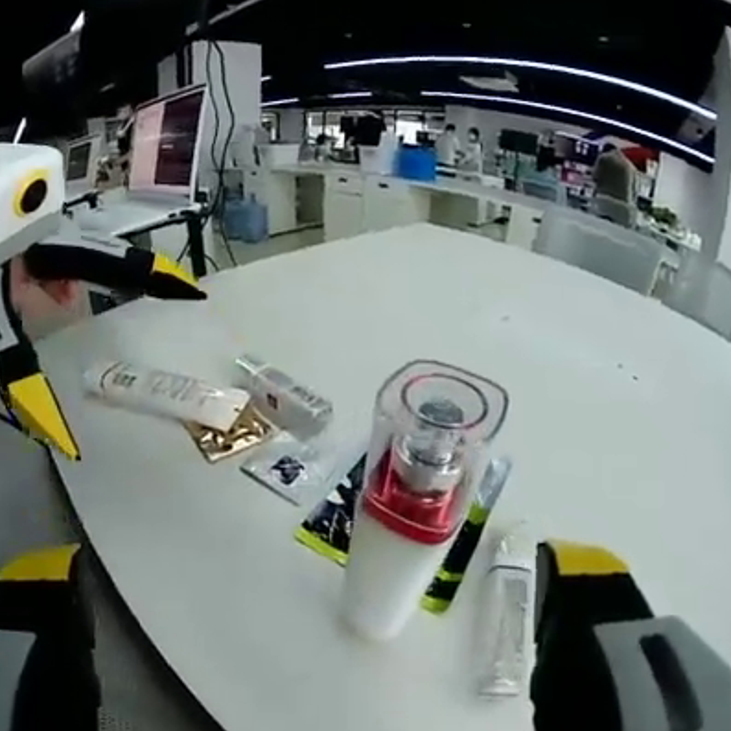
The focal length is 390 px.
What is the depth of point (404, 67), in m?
4.123
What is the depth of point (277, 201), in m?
3.598
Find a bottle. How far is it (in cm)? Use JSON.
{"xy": [299, 411], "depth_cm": 33.4}
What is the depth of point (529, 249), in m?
1.963
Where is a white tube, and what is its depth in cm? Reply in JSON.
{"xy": [142, 389], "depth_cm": 35.5}
